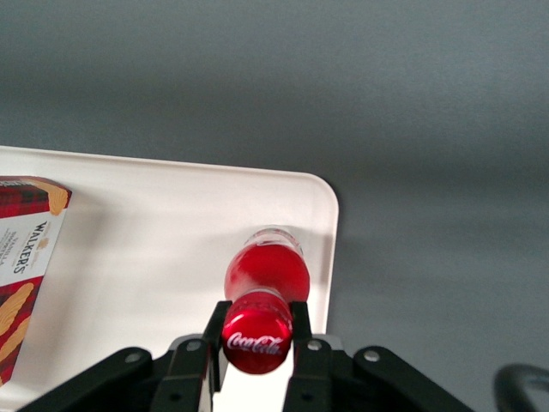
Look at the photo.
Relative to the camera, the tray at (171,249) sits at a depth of 323 millimetres.
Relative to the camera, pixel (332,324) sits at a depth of 326 millimetres.
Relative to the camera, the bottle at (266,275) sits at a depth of 170 millimetres.
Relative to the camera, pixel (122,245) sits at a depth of 324 millimetres.
